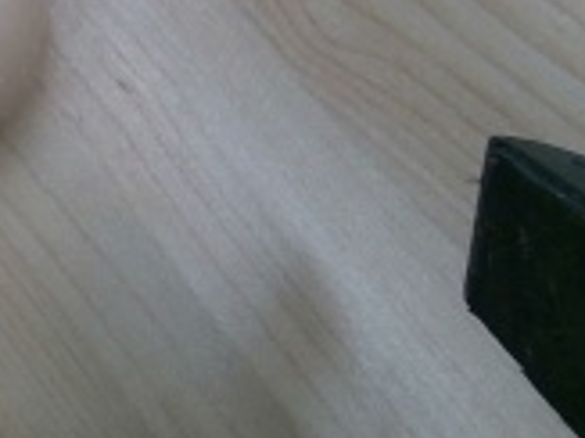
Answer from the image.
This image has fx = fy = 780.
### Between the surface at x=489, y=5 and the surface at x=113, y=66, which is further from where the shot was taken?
the surface at x=489, y=5

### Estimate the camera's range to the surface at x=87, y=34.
13.8cm

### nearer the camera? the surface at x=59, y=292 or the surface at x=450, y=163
the surface at x=59, y=292

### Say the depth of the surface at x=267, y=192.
14.1cm

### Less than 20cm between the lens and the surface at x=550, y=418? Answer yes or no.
yes

